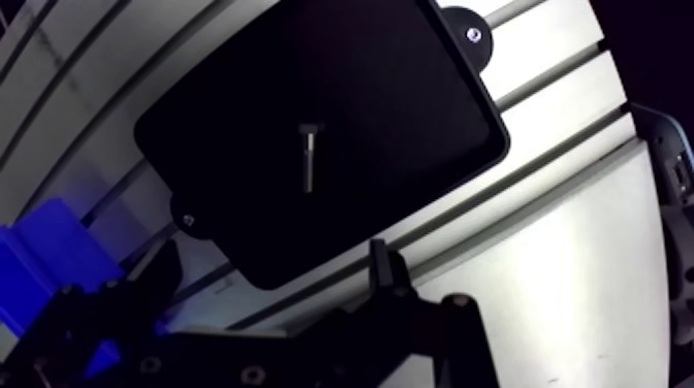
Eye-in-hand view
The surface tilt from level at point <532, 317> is 0°.
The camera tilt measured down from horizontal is 67°.
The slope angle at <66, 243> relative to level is 89°.
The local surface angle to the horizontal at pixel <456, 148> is 2°.
